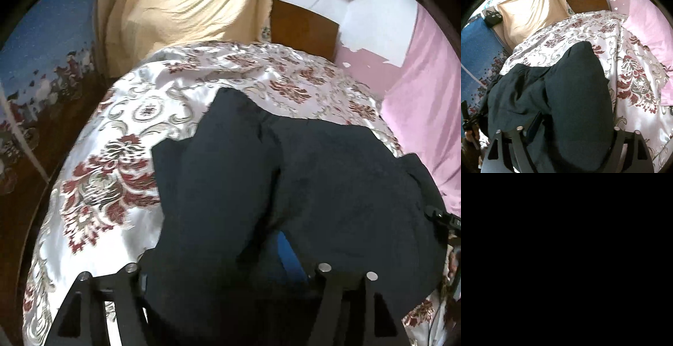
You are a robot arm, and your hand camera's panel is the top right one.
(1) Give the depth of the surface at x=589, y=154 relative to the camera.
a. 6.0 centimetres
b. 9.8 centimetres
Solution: a. 6.0 centimetres
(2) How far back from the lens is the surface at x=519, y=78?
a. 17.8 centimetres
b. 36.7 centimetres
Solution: a. 17.8 centimetres
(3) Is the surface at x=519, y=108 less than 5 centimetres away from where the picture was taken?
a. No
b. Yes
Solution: a. No
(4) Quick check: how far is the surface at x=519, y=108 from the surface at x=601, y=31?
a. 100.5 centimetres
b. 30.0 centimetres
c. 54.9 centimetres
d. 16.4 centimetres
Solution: c. 54.9 centimetres
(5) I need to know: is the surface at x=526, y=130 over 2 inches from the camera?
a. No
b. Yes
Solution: b. Yes
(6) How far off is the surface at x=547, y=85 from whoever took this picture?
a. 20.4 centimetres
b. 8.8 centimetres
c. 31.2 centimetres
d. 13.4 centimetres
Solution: d. 13.4 centimetres
